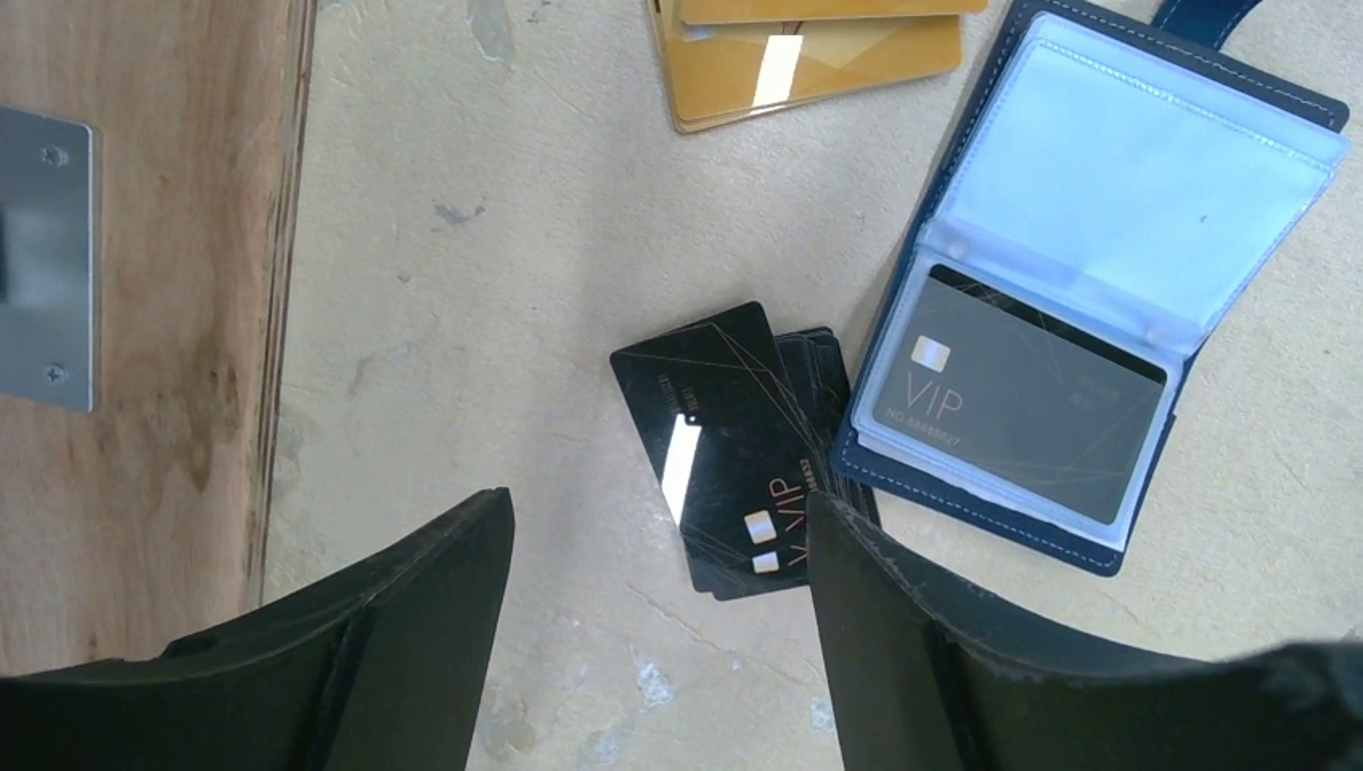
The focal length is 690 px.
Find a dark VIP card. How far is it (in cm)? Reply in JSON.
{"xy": [1010, 389], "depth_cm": 21.4}
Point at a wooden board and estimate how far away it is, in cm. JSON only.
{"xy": [134, 482], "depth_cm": 25.5}
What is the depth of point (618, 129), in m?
0.223
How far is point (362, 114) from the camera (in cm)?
22.8
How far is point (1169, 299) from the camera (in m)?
0.213
